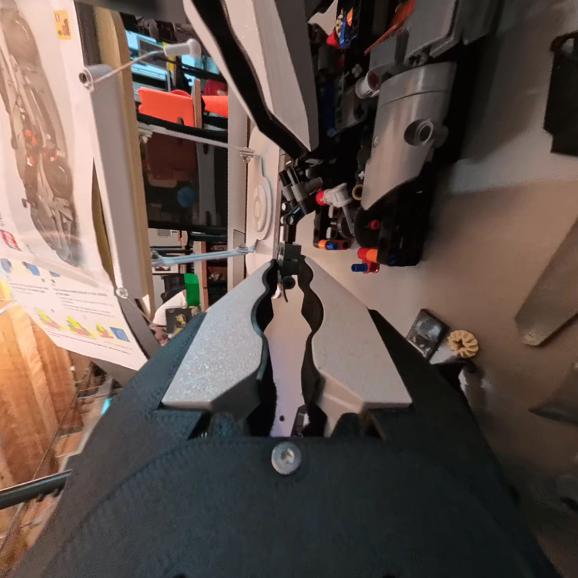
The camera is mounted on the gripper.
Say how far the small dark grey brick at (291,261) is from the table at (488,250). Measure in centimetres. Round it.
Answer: 9 cm
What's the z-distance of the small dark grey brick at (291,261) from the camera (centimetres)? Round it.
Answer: 14 cm
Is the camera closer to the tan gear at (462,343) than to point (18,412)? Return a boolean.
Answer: True
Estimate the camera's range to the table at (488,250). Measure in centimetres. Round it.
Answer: 10 cm
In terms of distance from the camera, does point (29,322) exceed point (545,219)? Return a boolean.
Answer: True
